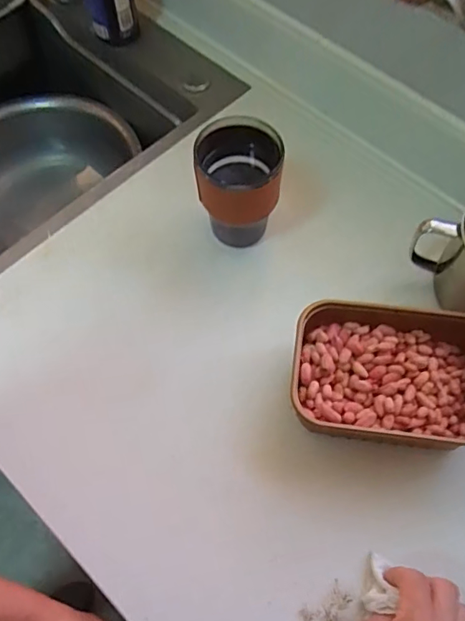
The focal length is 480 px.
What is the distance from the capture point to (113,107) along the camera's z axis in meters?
0.87

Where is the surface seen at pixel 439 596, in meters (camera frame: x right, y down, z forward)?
(0.157, 0.215, 0.330)

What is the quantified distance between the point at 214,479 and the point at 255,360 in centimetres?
13.2

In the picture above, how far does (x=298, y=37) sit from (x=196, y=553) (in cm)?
58.7

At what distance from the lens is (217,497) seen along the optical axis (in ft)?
1.45

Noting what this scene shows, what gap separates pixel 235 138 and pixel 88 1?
14.31 inches

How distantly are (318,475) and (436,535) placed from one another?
0.386 feet

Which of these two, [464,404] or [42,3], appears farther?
[42,3]

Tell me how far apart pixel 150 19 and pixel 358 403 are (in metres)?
0.62

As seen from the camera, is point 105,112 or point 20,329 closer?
point 20,329

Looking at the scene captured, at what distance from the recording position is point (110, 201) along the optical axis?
61.3 centimetres

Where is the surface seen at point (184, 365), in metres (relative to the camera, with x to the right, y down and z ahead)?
(-0.052, 0.063, 0.521)

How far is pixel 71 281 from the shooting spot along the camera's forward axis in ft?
1.88

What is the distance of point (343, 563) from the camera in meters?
0.39

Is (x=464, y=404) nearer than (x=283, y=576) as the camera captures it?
No

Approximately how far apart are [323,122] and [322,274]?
0.23m

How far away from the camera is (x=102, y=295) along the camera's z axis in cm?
56.6

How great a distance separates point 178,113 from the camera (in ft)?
2.48

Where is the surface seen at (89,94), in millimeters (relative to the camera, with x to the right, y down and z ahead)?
(-236, -340, 882)

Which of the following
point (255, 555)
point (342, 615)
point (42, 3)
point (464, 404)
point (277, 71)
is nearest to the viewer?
point (342, 615)

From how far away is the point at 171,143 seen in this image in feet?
2.19

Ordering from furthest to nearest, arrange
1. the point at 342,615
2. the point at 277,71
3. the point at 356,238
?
the point at 277,71 → the point at 356,238 → the point at 342,615

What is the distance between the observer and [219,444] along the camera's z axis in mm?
474
